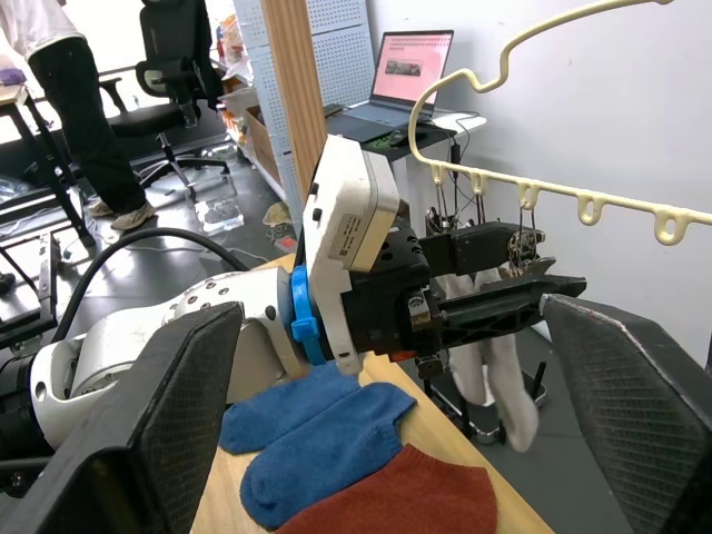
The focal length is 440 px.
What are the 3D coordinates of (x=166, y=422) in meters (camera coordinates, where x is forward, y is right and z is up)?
(0.066, -0.029, -0.024)

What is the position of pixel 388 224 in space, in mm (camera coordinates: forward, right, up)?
(171, 12, 16)

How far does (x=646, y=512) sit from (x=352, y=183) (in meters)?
0.124

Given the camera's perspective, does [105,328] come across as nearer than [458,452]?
Yes

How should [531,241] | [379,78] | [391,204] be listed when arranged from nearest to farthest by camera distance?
[391,204], [531,241], [379,78]

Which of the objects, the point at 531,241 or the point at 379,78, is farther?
the point at 379,78

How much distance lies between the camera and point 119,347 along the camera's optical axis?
0.208 meters

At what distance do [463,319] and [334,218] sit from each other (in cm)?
8.5

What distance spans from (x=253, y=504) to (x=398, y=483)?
0.400 ft

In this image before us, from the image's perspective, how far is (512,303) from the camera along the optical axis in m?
0.208

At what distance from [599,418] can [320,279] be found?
0.125 meters

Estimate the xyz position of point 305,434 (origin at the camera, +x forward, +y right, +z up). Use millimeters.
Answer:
(403, -48, -158)

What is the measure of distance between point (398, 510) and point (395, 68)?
4.547 feet

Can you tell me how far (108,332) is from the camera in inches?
8.55

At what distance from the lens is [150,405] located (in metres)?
0.063

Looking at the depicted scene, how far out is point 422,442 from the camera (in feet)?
1.275

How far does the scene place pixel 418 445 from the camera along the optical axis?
38.6 cm

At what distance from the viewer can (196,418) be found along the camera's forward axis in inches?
2.98

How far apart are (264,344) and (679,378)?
16.6 centimetres

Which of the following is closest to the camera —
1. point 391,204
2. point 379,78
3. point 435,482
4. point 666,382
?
point 666,382

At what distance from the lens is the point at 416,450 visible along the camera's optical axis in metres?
0.380

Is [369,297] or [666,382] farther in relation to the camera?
[369,297]

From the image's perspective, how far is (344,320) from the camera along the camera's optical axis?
7.78 inches
